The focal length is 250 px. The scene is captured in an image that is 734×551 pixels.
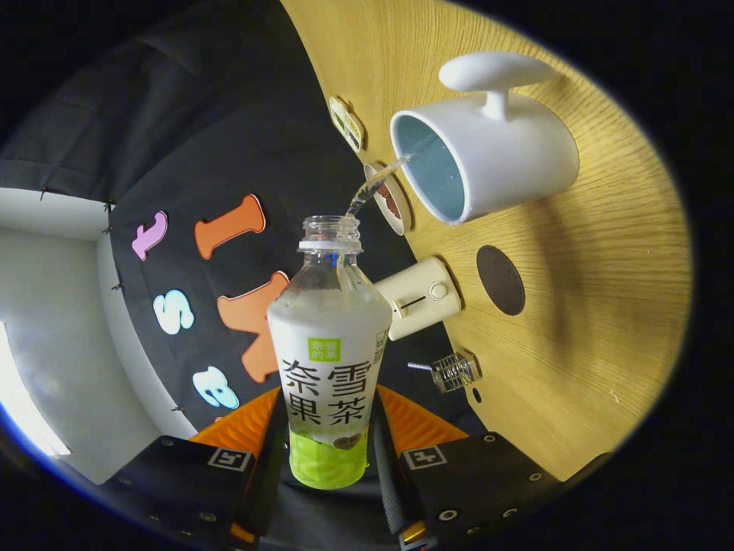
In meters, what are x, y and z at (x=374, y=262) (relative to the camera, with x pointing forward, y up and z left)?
(0.714, 0.041, -0.022)

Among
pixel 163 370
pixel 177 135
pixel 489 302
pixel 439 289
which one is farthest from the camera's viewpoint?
pixel 163 370

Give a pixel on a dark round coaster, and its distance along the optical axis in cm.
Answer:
(499,280), 24.4 cm

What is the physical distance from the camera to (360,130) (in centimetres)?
41.1

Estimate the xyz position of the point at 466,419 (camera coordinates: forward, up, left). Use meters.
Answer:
(0.725, -0.593, -0.394)

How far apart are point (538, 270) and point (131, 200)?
1551 mm

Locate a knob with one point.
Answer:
(439, 291)

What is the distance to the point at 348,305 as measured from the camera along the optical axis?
9.3 centimetres

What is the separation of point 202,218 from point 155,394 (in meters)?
1.238

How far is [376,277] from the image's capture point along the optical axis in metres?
0.716

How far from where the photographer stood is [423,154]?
4.72 inches

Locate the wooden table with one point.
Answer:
(598, 306)

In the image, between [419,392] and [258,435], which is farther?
[419,392]

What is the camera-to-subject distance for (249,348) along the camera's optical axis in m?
0.751

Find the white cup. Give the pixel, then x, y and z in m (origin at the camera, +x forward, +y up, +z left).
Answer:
[482, 152], at (0.075, 0.051, -0.045)

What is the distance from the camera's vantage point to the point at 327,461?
101mm

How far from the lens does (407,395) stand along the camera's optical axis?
0.737 m

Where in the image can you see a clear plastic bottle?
(328, 344)

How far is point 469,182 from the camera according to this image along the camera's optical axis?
0.081 meters

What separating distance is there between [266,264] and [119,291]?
1.081 meters

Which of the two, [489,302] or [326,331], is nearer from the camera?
[326,331]
